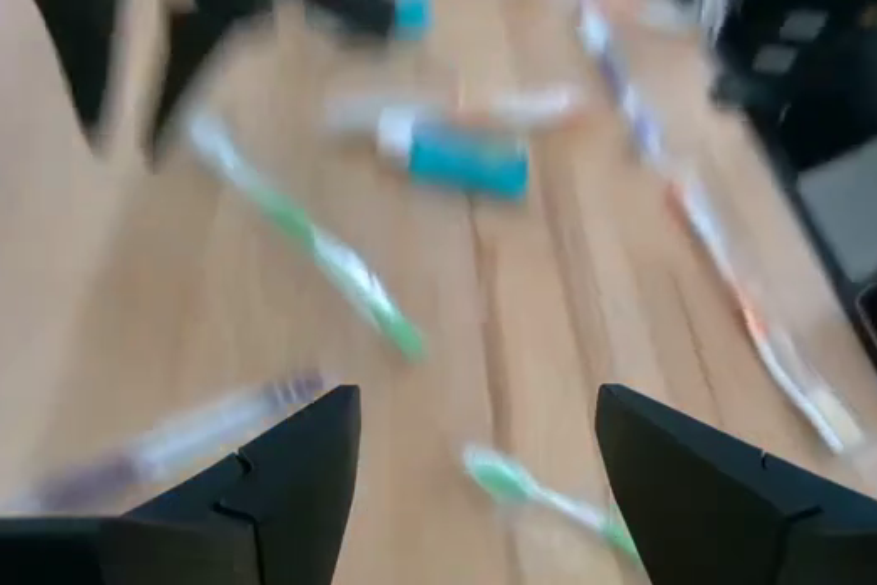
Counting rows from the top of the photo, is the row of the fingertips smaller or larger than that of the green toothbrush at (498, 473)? The row number is smaller for the fingertips.
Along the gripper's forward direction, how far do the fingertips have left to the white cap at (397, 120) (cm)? Roughly 26.7 centimetres ahead of the tips.
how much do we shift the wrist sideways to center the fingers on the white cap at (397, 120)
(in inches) Roughly 1.2 inches left for the white cap at (397, 120).
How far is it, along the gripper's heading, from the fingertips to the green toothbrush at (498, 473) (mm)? Estimated 98 millimetres.
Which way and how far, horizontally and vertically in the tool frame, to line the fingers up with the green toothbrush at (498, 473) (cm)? The in-plane displacement from the gripper axis to the green toothbrush at (498, 473) amounts to 2.0 centimetres right and 9.1 centimetres down.
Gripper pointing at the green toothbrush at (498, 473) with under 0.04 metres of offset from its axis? no
